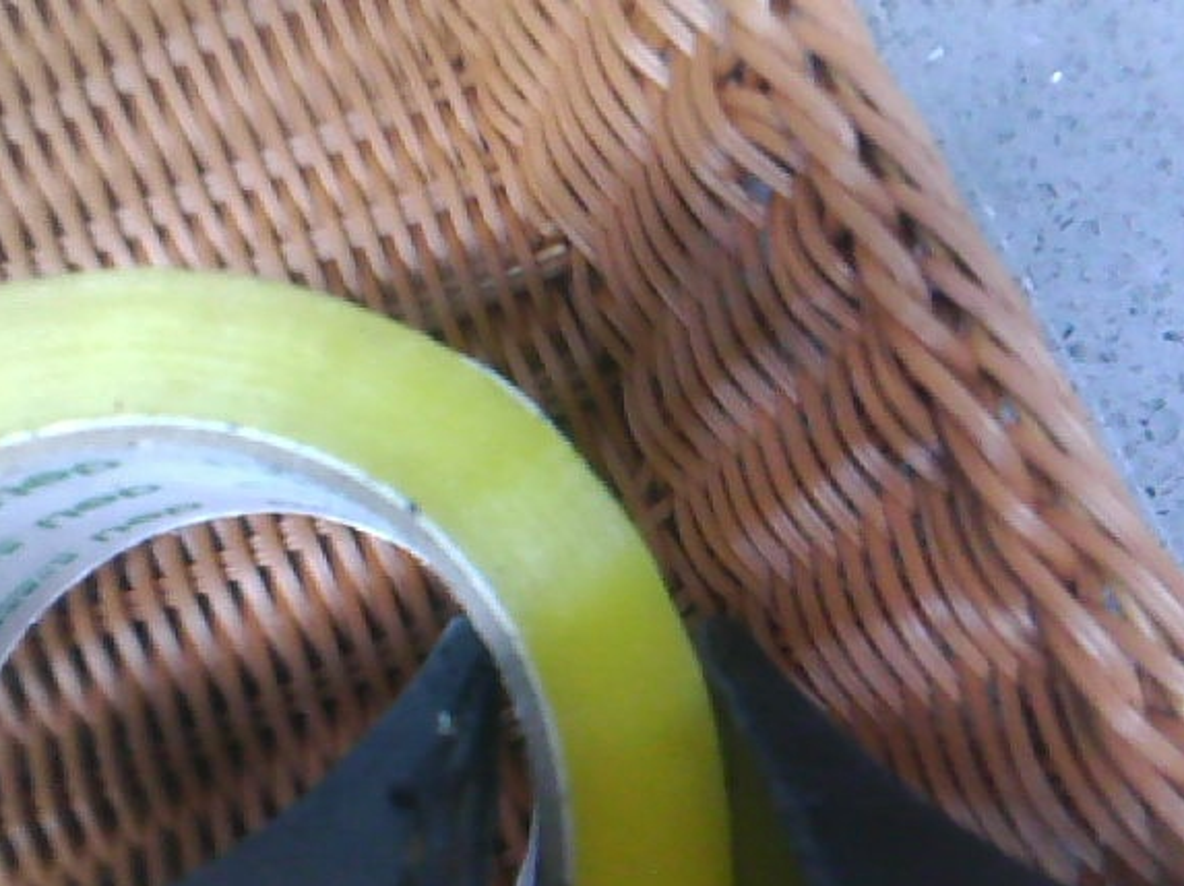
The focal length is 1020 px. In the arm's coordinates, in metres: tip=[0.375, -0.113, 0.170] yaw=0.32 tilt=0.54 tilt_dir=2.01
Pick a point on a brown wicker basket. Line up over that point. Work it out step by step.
Brown wicker basket: pixel (860, 457)
Where the gripper would land: (588, 744)
Error right in the picture ≈ 0.033 m
Error up in the picture ≈ 0.035 m
Picture right, in the arm's axes = (cos(yaw), sin(yaw)) = (cos(0.32), sin(0.32)) = (0.949, 0.315)
Picture up, in the arm's axes = (-sin(yaw), cos(yaw)) = (-0.315, 0.949)
Move = error right · picture right + error up · picture up = 0.033 · (0.949, 0.315) + 0.035 · (-0.315, 0.949) = (0.020, 0.044) m
New position = tip + move = (0.375, -0.113) + (0.020, 0.044) = (0.395, -0.069) m
Distance to move = √(0.020² + 0.044²) = 0.048 m
Lined up already (within 0.02 m)? 0.048 ≥ 0.02, so no
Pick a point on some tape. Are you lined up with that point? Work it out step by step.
Tape: pixel (573, 560)
Where the gripper would land: (588, 744)
Error right in the picture ≈ -0.001 m
Error up in the picture ≈ 0.018 m
Picture right, in the arm's axes = (cos(yaw), sin(yaw)) = (cos(0.32), sin(0.32)) = (0.949, 0.315)
Picture up, in the arm's axes = (-sin(yaw), cos(yaw)) = (-0.315, 0.949)
Move = error right · picture right + error up · picture up = -0.001 · (0.949, 0.315) + 0.018 · (-0.315, 0.949) = (-0.007, 0.017) m
New position = tip + move = (0.375, -0.113) + (-0.007, 0.017) = (0.368, -0.096) m
Distance to move = √((-0.007)² + 0.017²) = 0.018 m
Lined up (within 0.02 m)? 0.018 < 0.02, so yes
